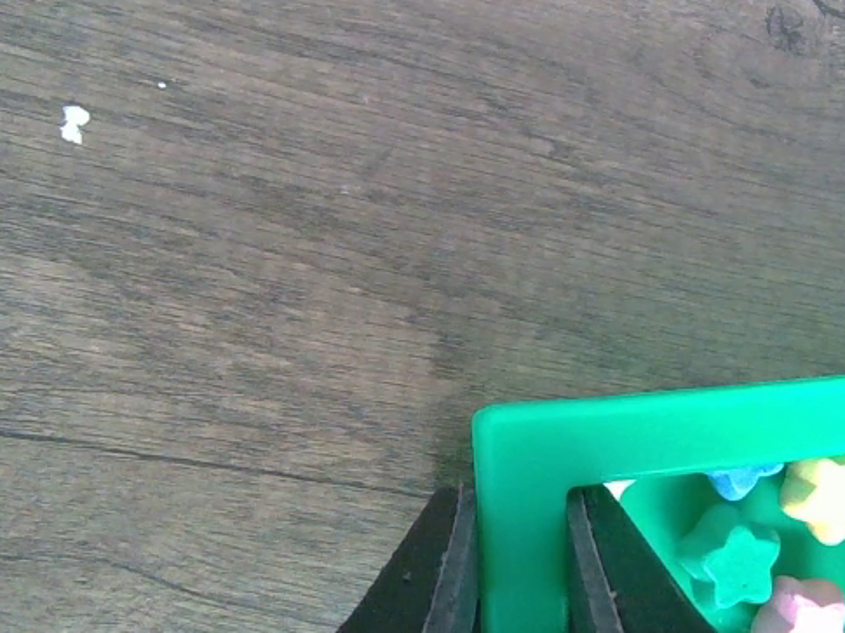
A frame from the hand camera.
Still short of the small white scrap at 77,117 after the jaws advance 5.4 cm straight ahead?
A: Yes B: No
A
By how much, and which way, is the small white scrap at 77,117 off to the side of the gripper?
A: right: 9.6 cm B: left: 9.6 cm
B
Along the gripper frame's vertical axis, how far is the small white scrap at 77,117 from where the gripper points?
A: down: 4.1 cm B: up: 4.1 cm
B
